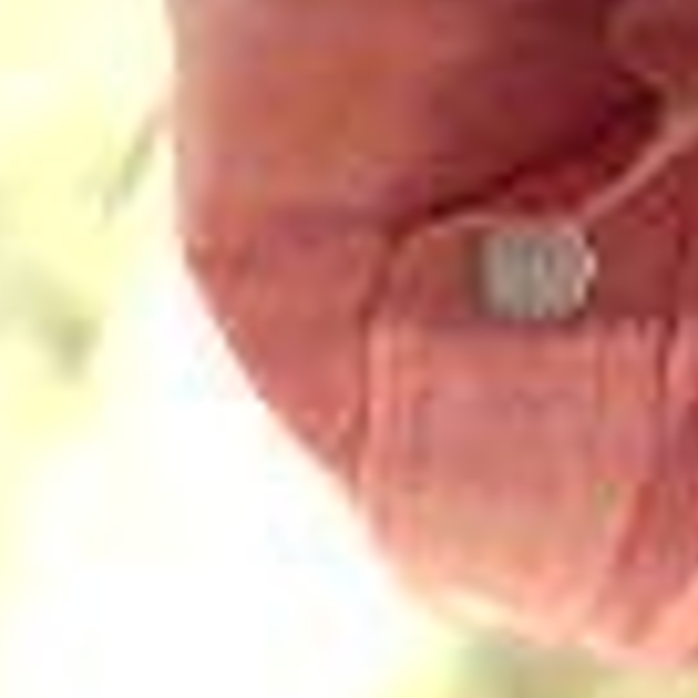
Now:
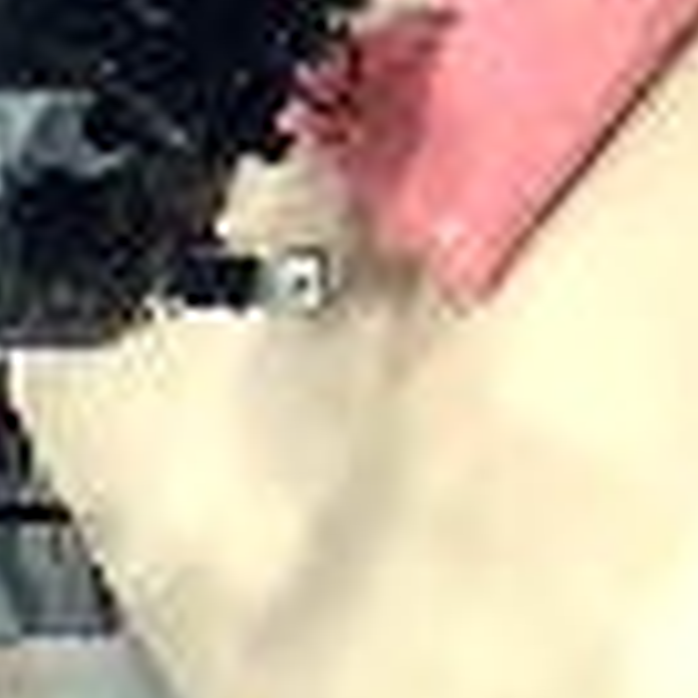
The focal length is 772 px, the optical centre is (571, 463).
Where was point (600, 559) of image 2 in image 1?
out of view
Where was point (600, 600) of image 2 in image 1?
out of view
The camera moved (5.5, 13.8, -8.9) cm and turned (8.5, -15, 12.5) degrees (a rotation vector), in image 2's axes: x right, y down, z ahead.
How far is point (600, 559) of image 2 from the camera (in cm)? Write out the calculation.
In image 1: out of view, so can't triangulate
Depth by eye ≈ 32.4 cm
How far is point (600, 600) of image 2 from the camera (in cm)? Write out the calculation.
In image 1: out of view, so can't triangulate
Depth by eye ≈ 32.2 cm
